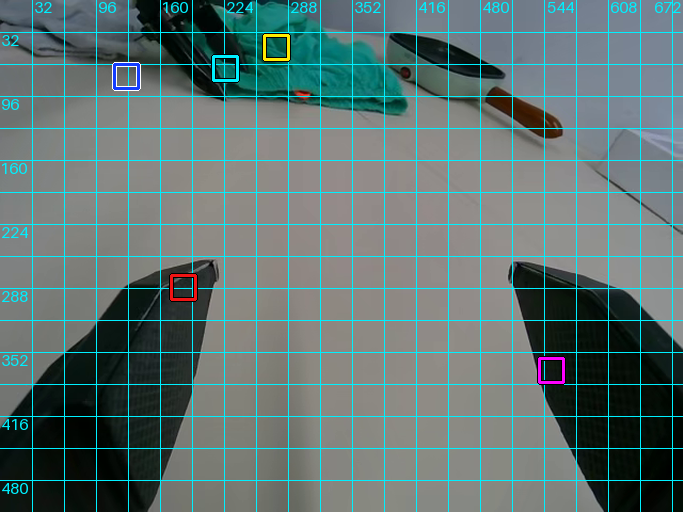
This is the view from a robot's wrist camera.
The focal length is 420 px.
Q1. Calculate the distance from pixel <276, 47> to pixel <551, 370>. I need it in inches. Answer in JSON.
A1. {"answer_in": 17.9}

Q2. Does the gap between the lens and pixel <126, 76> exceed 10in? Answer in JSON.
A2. {"answer": true}

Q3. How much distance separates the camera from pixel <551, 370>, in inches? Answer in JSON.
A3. {"answer_in": 3.2}

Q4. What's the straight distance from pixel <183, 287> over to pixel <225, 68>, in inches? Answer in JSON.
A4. {"answer_in": 14.9}

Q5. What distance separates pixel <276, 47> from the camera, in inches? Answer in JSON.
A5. {"answer_in": 17.6}

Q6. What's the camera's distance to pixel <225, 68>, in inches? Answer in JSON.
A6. {"answer_in": 15.8}

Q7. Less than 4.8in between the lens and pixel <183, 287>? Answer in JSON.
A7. {"answer": true}

